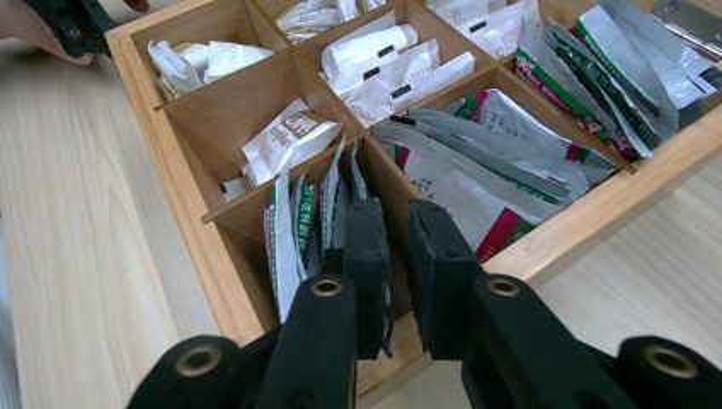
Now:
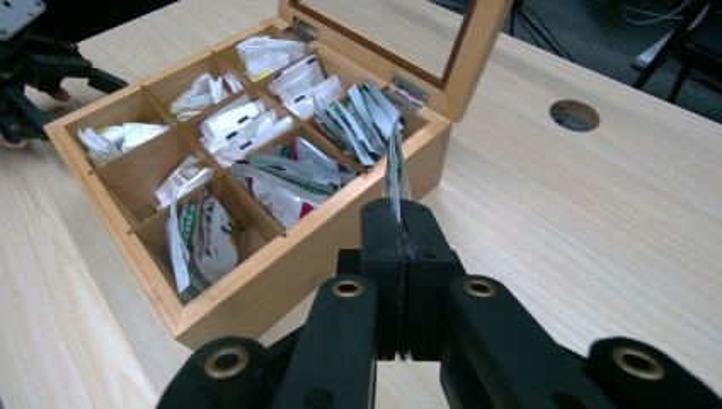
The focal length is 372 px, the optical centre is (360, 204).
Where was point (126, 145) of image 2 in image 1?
[211, 73]
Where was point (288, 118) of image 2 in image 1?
[468, 55]
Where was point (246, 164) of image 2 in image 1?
[406, 125]
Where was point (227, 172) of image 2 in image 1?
[369, 135]
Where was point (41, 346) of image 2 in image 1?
[79, 343]
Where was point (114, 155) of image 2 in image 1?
[193, 86]
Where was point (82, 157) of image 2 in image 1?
[149, 83]
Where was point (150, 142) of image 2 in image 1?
[244, 71]
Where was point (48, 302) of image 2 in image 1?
[94, 279]
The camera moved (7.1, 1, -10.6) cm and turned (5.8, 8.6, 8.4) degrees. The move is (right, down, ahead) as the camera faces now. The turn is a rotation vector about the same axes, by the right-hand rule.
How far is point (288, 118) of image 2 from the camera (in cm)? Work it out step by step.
Same point in image 1: (468, 55)
Lens distortion: small
Without the rotation = (468, 55) rotated by (-5.8, -8.6, -8.4) degrees = (388, 91)
Shift in x = 388 − 288 = 100 px
Pixels from centre = 388 − 360 = 28 px
Depth = (focal length × move right − pixels from centre × move ahead) / shift = (372 × 7.1 − 28 × (-10.6)) / 100 = (2641.2 − (-296.8)) / 100 = 2938 / 100 = 29.4 cm
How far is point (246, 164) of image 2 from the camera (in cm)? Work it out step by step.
Same point in image 1: (406, 125)
Lens distortion: small
Without the rotation = (406, 125) rotated by (-5.8, -8.6, -8.4) degrees = (341, 162)
Shift in x = 341 − 246 = 95 px
Pixels from centre = 341 − 360 = -19 px
Depth = (focal length × move right − pixels from centre × move ahead) / shift = (372 × 7.1 − (-19) × (-10.6)) / 95 = (2641.2 − 201.4) / 95 = 2439.8 / 95 = 25.7 cm
